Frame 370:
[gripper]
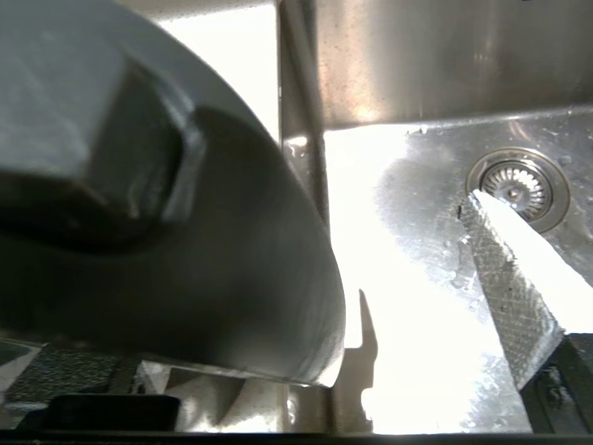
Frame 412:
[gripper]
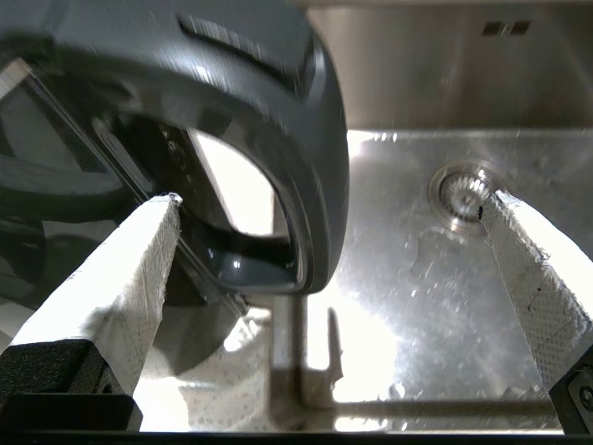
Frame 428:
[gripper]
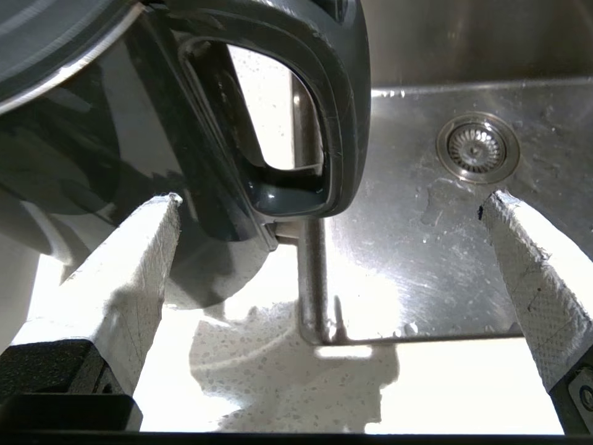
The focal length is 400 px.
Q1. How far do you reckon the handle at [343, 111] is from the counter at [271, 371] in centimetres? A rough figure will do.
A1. From the handle at [343, 111] to the counter at [271, 371] it is 20 centimetres.

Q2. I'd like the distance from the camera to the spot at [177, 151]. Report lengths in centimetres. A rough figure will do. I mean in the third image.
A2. The distance from the camera to the spot at [177, 151] is 14 centimetres.

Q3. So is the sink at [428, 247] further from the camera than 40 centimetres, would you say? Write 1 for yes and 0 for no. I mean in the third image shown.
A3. 1

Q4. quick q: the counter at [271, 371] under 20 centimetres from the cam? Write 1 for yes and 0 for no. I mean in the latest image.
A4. 0

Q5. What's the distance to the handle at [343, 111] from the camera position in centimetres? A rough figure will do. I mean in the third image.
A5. Looking through the camera, the handle at [343, 111] is about 13 centimetres away.

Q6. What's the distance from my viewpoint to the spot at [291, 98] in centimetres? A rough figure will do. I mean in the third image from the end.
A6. The image puts the spot at [291, 98] at a depth of 37 centimetres.

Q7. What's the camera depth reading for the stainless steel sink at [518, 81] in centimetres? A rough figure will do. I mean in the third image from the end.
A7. The stainless steel sink at [518, 81] lies at roughly 45 centimetres from the camera.

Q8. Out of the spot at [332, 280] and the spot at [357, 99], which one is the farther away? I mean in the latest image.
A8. Comparing the spot at [332, 280] with the spot at [357, 99], the object at greater depth is the spot at [332, 280].

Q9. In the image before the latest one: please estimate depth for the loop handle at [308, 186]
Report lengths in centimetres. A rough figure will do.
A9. The distance from the camera to the loop handle at [308, 186] is 9 centimetres.

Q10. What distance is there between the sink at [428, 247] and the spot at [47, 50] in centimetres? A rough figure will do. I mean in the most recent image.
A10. distance from the sink at [428, 247] to the spot at [47, 50] is roughly 50 centimetres

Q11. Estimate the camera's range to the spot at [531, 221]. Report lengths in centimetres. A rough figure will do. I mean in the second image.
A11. The image puts the spot at [531, 221] at a depth of 11 centimetres.

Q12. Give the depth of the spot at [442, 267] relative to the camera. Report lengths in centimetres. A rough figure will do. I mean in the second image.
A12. Along the camera's viewing axis, the spot at [442, 267] is 51 centimetres out.

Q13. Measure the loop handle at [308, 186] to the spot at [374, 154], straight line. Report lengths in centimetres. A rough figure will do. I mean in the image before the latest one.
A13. The loop handle at [308, 186] and the spot at [374, 154] are 50 centimetres apart.

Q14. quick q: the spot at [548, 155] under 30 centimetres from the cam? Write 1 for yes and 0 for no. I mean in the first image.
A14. 0

